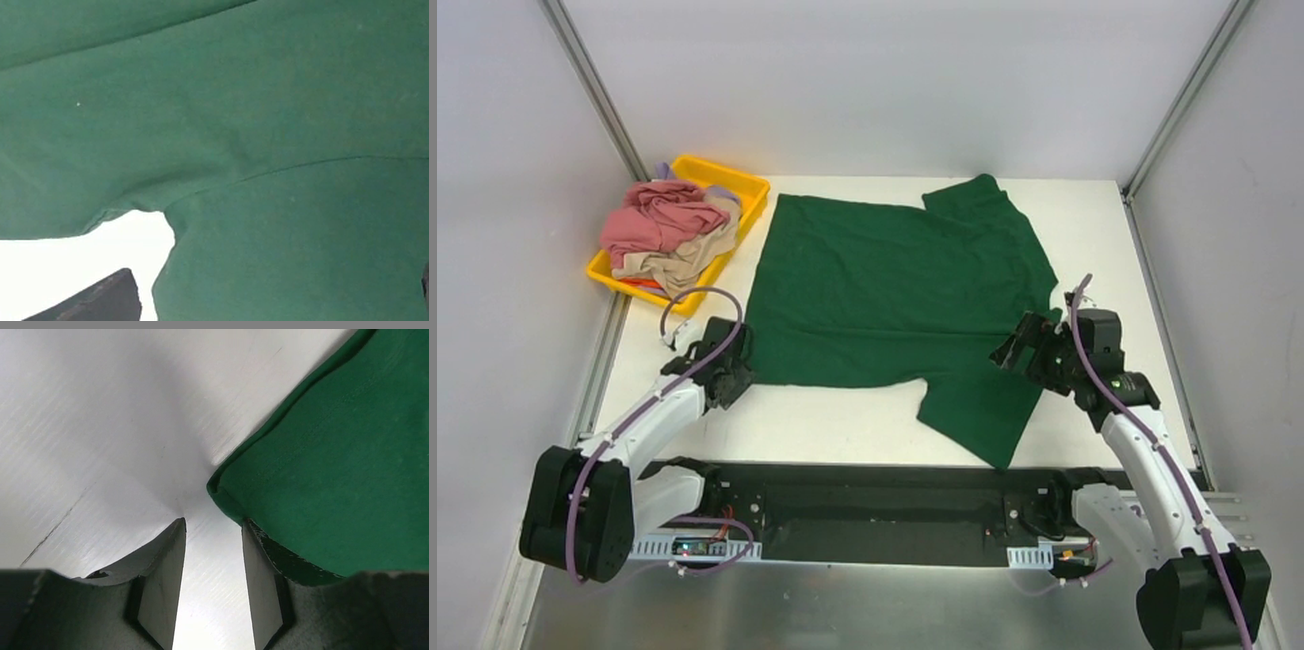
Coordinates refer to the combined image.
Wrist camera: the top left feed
<question>Gripper pointing at the sleeve cloth at pixel (260, 58) with under 3.2 cm of offset from its axis? Write 1 for yes and 0 for no.</question>
<answer>1</answer>
<question>Measured only along the gripper's pointing direction, how far away from the fingertips is the sleeve cloth at pixel (260, 58)? Tell me briefly.</question>
<answer>Roughly 14.3 cm.</answer>
